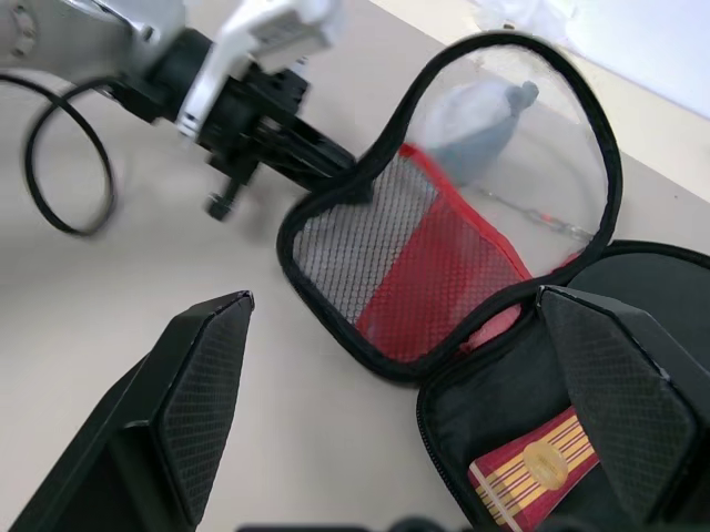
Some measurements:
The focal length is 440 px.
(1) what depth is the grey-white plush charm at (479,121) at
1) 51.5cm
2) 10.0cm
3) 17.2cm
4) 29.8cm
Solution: 4)
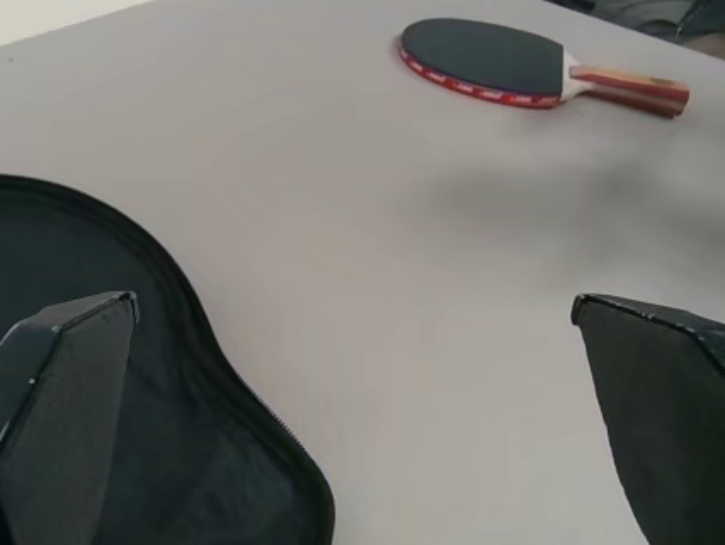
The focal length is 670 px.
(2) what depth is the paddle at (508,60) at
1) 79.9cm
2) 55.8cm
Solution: 2)
